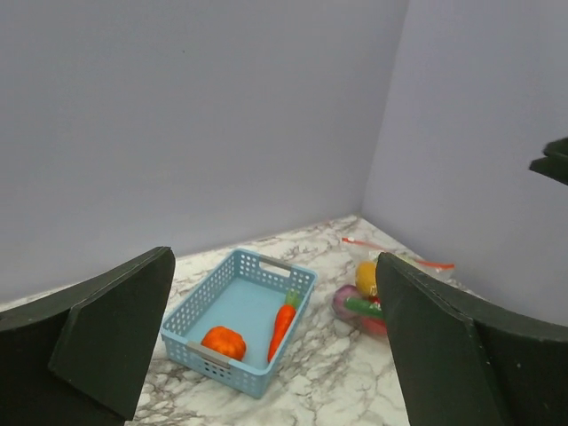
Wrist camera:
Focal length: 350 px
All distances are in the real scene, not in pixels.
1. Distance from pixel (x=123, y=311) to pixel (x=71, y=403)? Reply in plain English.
roughly 2.8 cm
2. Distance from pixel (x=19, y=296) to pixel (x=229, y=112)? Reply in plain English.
roughly 60.5 cm
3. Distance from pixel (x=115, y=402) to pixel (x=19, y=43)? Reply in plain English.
roughly 67.0 cm
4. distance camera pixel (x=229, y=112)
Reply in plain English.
Looks like 79.8 cm.
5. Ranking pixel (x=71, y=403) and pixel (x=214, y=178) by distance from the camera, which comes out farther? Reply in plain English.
Pixel (x=214, y=178) is more distant.
